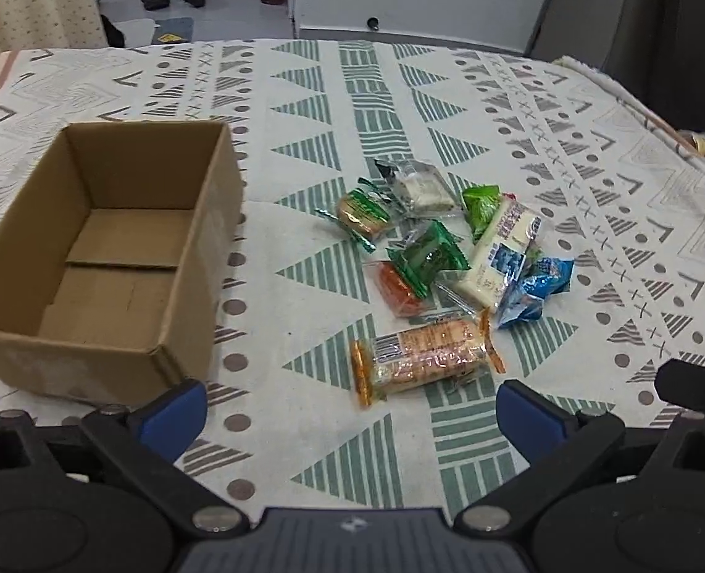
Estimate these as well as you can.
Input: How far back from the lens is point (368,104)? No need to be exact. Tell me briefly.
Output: I'd say 54cm.
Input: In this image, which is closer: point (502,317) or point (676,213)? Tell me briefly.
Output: Looks like point (502,317).
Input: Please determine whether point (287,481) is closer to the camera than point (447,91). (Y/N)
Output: Y
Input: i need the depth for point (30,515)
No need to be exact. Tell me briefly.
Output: 5cm from the camera.
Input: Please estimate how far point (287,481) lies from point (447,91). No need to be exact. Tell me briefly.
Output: I'd say 52cm.
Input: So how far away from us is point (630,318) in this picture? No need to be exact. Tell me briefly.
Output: Approximately 39cm.
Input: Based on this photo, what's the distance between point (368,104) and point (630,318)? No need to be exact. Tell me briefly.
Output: It's about 39cm.
